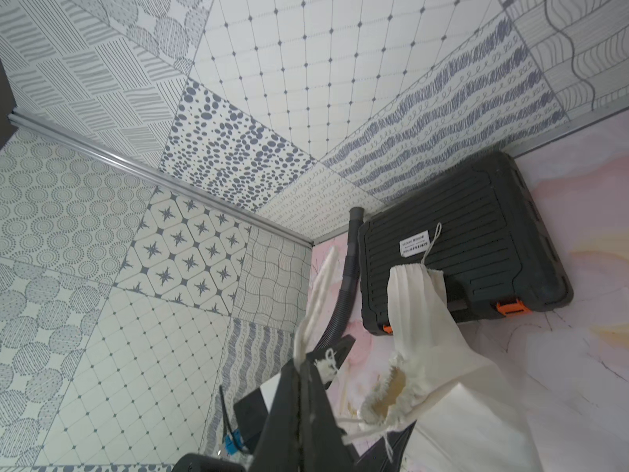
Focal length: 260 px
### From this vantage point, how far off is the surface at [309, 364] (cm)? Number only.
9.3

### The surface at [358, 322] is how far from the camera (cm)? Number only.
74.9

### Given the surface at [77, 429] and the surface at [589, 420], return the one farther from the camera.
surface at [77, 429]

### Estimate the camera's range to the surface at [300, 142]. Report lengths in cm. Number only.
62.8

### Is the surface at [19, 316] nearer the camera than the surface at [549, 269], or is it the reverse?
surface at [549, 269]

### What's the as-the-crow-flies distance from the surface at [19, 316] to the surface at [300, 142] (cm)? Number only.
72.2

